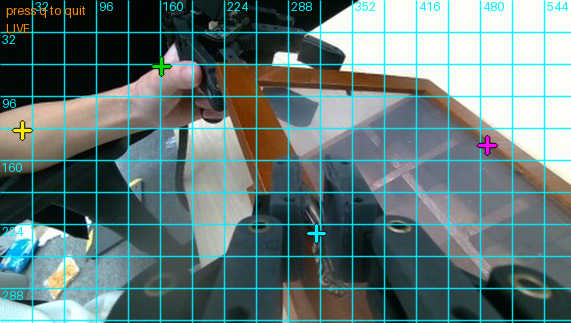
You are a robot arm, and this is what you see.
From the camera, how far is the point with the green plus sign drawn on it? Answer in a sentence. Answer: The distance from the camera to the point with the green plus sign drawn on it is 24.3 centimeters.
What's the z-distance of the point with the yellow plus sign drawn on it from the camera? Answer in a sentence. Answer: The z-distance from the camera to the point with the yellow plus sign drawn on it is 32.8 centimeters.
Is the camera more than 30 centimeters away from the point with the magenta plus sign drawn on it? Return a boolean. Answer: False
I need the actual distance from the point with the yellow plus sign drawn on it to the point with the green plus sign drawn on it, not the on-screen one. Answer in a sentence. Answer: The real-world distance between the point with the yellow plus sign drawn on it and the point with the green plus sign drawn on it is approximately 21.6 centimeters.
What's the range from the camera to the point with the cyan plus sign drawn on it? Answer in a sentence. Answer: From where the picture was taken, the point with the cyan plus sign drawn on it is about 10.6 centimeters away.
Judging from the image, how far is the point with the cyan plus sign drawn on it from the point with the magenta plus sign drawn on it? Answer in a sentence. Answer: The straight-line distance between the point with the cyan plus sign drawn on it and the point with the magenta plus sign drawn on it is 21.3 centimeters.
